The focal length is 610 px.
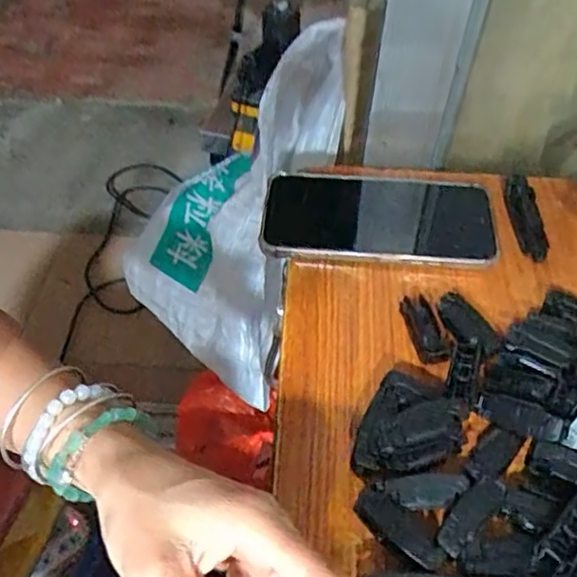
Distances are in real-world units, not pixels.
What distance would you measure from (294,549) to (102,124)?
4.814ft

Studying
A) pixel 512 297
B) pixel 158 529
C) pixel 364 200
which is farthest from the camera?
pixel 364 200

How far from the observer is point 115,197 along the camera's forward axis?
131.8 cm

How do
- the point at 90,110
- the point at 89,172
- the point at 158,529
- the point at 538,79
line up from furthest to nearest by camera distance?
the point at 90,110 > the point at 89,172 > the point at 538,79 > the point at 158,529

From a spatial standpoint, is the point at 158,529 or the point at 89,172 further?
the point at 89,172

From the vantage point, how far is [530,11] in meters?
0.58

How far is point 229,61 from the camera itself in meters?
1.65

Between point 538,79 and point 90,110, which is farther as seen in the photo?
point 90,110

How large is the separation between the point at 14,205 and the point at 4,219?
4.5 centimetres

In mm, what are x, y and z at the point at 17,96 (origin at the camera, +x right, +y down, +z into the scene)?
(-703, -498, 1584)

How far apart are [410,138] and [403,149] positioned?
1.2 cm

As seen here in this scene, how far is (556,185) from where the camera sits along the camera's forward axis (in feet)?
1.58

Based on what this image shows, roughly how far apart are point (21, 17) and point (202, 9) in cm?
52.2

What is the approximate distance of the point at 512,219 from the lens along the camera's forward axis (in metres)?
0.44

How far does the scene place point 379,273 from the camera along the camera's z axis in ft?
1.40

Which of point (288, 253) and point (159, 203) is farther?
point (159, 203)

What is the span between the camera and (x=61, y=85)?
161.7 cm

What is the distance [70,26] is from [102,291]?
1.00 meters

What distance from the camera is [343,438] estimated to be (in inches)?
13.62

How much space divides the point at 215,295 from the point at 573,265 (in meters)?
0.46

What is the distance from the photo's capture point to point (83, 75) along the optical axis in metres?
1.65

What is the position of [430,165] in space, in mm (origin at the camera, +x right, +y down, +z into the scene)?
(117, -101, 503)

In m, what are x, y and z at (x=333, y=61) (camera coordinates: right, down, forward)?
(0.051, -0.256, 0.688)
